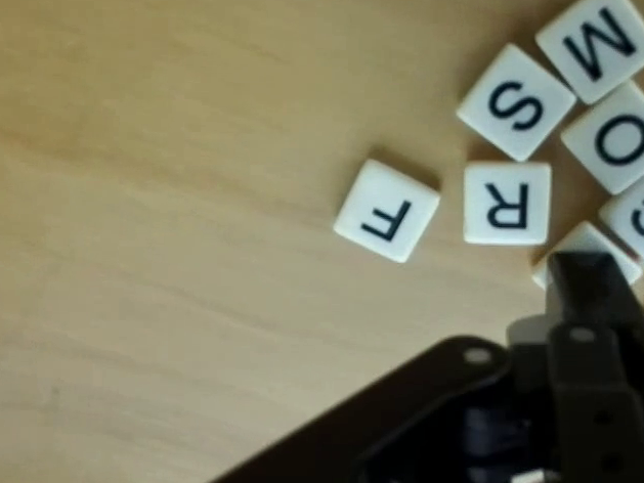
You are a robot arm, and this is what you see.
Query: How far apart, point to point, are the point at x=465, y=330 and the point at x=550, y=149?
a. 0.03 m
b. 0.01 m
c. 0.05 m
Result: c. 0.05 m
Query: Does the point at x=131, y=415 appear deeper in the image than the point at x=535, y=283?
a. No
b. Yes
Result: b. Yes
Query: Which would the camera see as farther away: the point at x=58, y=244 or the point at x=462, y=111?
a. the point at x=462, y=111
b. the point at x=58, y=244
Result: b. the point at x=58, y=244
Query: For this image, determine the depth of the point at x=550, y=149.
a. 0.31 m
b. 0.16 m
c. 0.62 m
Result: b. 0.16 m
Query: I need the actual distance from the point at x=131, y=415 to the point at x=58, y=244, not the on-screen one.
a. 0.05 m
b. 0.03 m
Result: a. 0.05 m
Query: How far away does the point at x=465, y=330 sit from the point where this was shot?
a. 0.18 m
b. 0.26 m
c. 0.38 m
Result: a. 0.18 m
